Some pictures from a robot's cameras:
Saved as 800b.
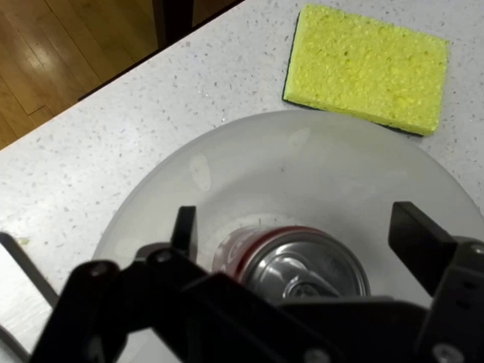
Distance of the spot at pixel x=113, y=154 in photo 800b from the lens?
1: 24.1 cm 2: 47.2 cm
1
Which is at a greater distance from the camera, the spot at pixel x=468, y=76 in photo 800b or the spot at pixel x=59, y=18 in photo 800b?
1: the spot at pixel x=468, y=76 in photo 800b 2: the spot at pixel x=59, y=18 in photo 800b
2
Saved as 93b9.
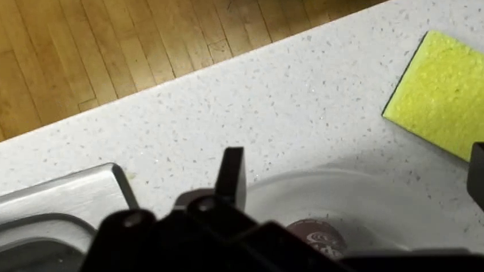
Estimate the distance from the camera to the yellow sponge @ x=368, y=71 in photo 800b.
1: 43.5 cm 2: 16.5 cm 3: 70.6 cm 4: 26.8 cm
4
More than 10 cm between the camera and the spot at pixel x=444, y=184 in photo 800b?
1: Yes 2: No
1
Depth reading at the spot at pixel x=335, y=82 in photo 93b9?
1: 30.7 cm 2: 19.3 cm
1
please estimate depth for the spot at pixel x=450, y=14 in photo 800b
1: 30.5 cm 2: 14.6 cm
1
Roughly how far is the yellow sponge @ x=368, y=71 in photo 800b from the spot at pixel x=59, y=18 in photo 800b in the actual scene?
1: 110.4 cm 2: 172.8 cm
1
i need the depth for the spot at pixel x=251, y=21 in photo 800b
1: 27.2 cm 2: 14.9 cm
1
